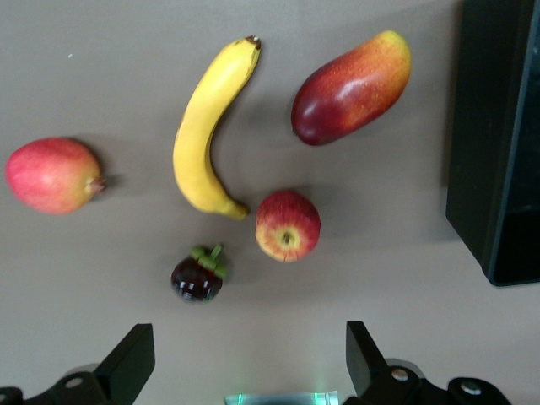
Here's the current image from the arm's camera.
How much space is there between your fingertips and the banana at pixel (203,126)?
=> About 20.8 cm
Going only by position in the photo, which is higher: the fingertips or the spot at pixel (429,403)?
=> The fingertips
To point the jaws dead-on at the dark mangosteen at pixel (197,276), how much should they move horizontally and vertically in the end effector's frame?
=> 7.9 cm to the left, 3.9 cm down
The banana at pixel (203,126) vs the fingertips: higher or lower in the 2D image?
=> Higher
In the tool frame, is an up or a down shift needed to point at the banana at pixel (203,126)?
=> Up
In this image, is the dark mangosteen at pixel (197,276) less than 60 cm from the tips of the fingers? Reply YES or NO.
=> YES
